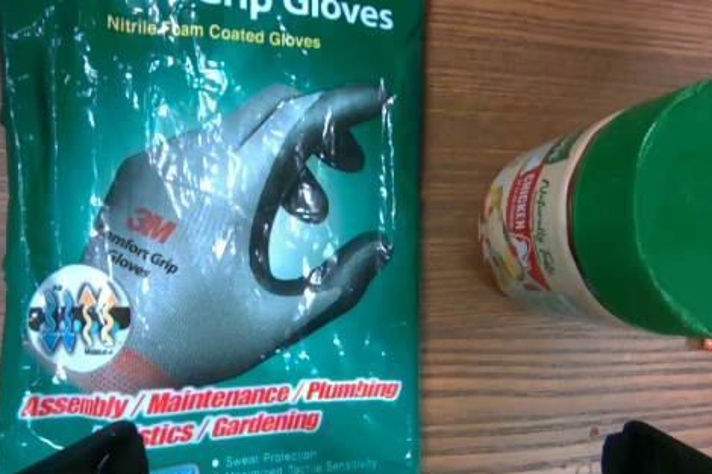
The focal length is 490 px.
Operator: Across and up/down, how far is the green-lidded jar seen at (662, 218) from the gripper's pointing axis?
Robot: right 6.7 cm, then up 3.3 cm
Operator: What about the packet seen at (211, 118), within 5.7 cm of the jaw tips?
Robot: no
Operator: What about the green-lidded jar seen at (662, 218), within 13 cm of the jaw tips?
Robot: yes
